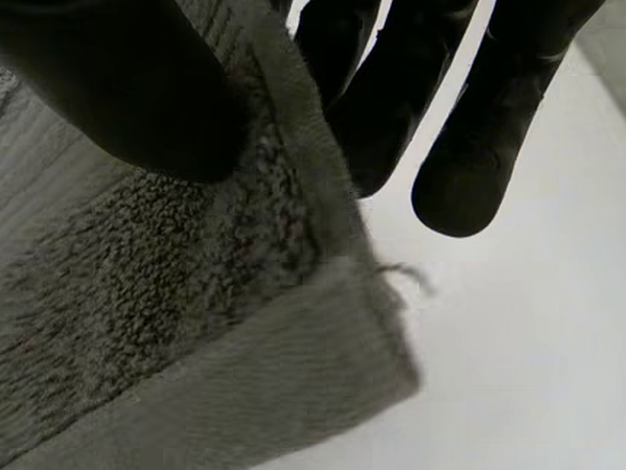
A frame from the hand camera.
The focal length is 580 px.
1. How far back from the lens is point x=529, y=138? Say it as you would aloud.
fifty-six centimetres
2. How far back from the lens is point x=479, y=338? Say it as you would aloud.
forty-seven centimetres
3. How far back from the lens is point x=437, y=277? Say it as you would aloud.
forty-seven centimetres
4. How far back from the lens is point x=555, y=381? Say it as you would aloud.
forty-nine centimetres
